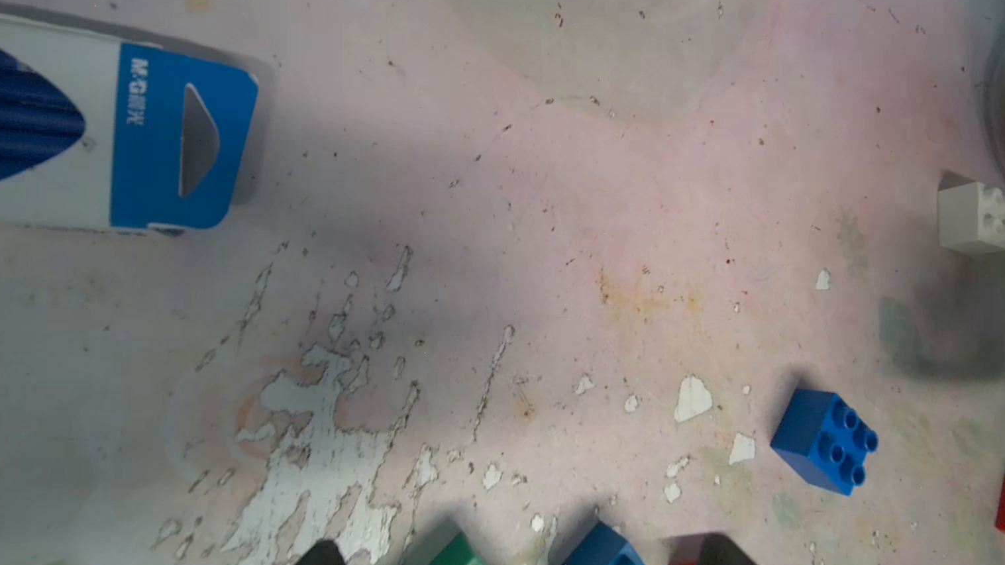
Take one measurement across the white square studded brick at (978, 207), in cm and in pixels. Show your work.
Real size ≈ 4.1 cm
Edge pixels: (978, 182), (978, 254)
Apparent size = 254 − 182 = 72 px
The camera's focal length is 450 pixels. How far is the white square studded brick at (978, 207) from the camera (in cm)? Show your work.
Distance from the camera = focal length × real size / apparent size = 450 × 4.1 / 72 = 25.6 cm
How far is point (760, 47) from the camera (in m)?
0.221
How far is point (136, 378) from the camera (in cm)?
12.7
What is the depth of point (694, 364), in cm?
19.4
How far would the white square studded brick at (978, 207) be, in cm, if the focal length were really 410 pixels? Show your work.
Distance from the camera = focal length × real size / apparent size = 410 × 4.1 / 72 = 23.3 cm
